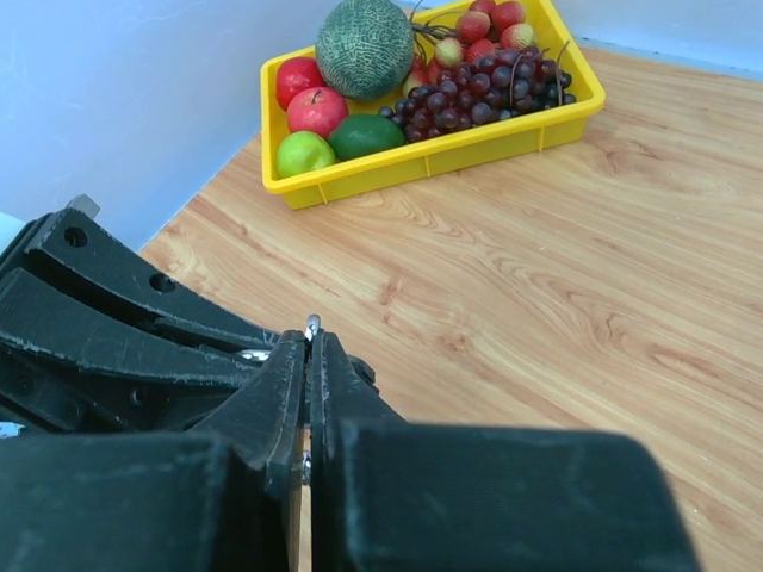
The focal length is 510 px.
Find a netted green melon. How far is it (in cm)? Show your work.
Location: (366, 35)
Edges: (316, 50), (414, 50)
Size in pixels = 414 - 316 = 98 px
Actual size ≈ 11.7 cm
Distance from the camera = focal length · actual size / size in pixels = 510 · 11.7 / 98 = 60.9 cm
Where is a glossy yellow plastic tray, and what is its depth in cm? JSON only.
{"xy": [541, 130], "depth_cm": 53.8}
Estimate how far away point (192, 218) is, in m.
0.688
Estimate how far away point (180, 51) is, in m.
0.652
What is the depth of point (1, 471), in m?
0.033
